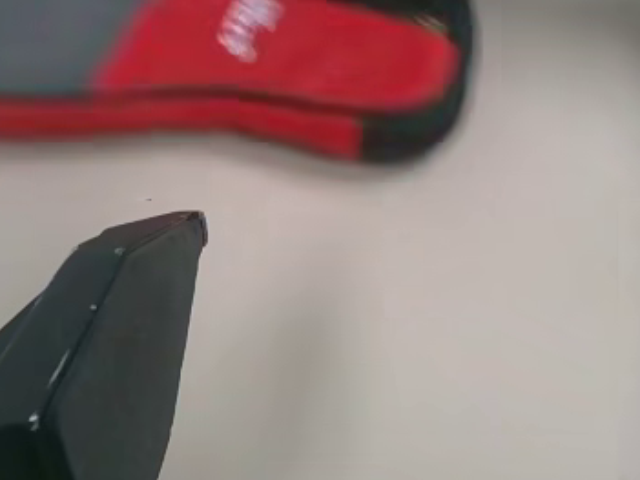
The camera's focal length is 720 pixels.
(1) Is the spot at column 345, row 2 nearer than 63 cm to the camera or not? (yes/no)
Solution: yes
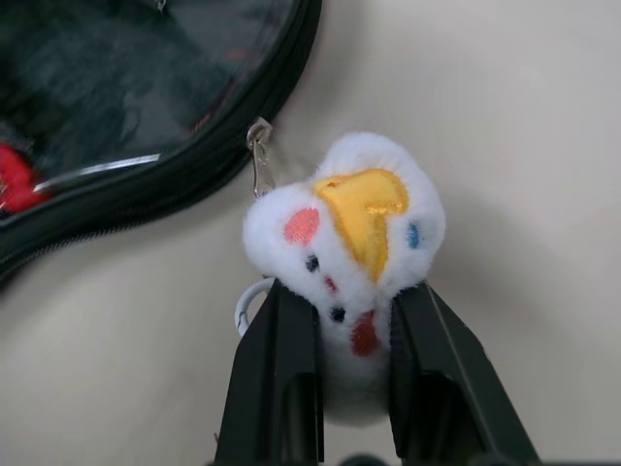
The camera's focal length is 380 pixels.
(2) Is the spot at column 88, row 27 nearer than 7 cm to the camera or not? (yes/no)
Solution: no
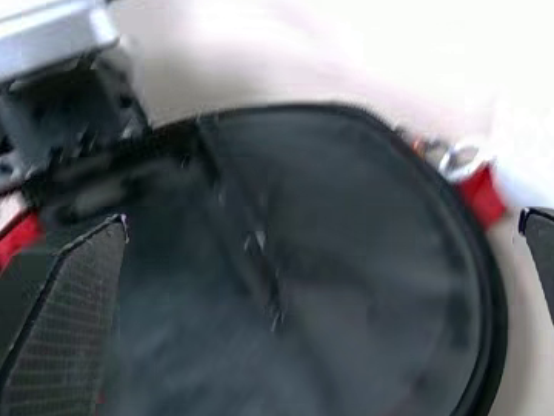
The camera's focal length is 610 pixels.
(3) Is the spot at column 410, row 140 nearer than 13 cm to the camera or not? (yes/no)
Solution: no
